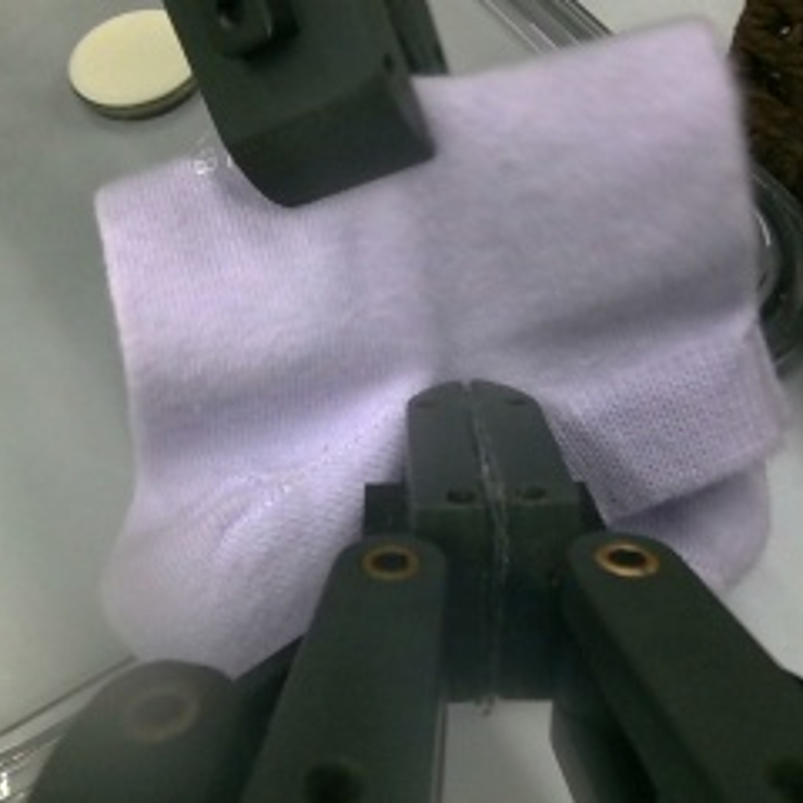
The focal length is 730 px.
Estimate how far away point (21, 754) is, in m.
0.116
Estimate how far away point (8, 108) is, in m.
0.187
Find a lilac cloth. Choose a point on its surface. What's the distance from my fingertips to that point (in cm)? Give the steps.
Where the fingertips would meet: pixel (460, 442), depth: about 11.2 cm
Lilac cloth: pixel (537, 265), depth: about 8.9 cm
Forward = object depth - fingertip depth = 8.9 - 11.2 = -2.3 cm
Right of the fingertips: about 0.8 cm
Down from the fingertips: about -2.3 cm
Distance = sqrt(forward^2 + right^2 + down^2) = sqrt((-2.3)^2 + 0.8^2 + (-2.3)^2) = 3.3 cm
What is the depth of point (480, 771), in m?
0.112
